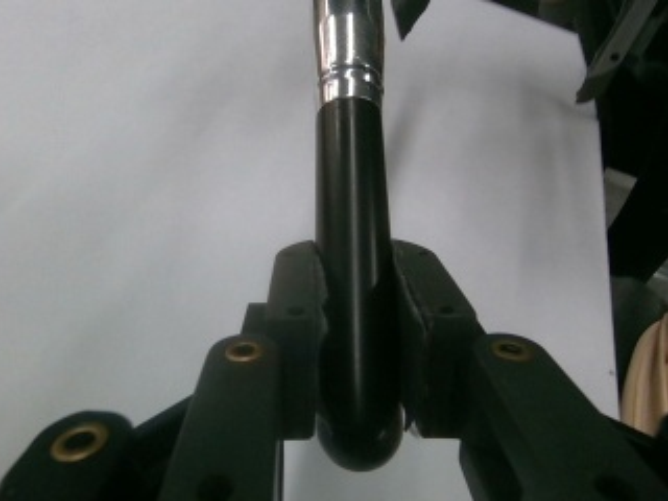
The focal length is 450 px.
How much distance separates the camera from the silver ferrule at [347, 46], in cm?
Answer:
11.6
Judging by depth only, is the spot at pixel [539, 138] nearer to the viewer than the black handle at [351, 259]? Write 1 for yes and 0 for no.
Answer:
0
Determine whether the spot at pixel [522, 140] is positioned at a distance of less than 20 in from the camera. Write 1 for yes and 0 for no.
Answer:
1
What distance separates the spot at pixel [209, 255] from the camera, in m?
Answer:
0.209
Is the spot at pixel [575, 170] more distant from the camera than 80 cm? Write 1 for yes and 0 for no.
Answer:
0
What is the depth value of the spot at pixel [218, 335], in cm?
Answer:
18.6
